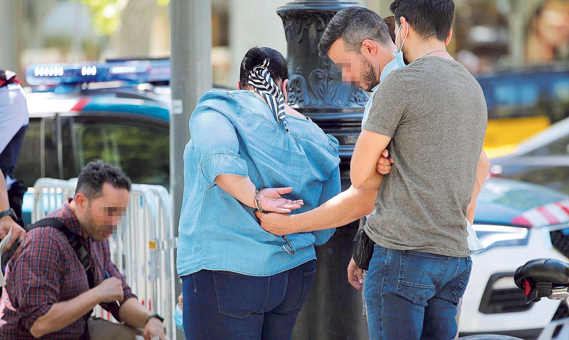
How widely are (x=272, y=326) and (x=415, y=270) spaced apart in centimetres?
79

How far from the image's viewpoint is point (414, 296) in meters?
4.55

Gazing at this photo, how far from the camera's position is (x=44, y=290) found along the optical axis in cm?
664

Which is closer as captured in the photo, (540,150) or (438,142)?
(438,142)

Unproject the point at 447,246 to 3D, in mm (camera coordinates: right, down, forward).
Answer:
(538, 253, 4570)

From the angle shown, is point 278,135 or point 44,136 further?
point 44,136

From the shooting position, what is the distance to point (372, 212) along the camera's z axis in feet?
16.6

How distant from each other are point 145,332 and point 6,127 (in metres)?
1.32

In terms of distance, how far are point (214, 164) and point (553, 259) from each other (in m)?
1.54

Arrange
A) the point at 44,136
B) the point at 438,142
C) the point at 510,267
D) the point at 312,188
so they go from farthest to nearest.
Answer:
the point at 44,136 → the point at 510,267 → the point at 312,188 → the point at 438,142

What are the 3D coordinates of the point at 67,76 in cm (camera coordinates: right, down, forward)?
(-193, -83, 1231)

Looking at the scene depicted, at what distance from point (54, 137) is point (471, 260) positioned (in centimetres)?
697

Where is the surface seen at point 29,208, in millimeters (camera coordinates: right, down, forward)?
(-1946, 295, 10594)

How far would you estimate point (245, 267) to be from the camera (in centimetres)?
483

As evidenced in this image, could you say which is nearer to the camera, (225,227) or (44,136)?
(225,227)

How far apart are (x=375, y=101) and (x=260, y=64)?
76 cm

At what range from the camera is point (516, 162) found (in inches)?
778

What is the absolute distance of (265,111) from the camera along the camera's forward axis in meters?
5.00

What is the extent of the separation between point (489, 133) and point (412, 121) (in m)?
22.0

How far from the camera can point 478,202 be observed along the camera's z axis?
9.80m

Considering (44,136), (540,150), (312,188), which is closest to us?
(312,188)

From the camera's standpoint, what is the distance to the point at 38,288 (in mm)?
6602

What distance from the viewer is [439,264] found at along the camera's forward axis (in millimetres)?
4574
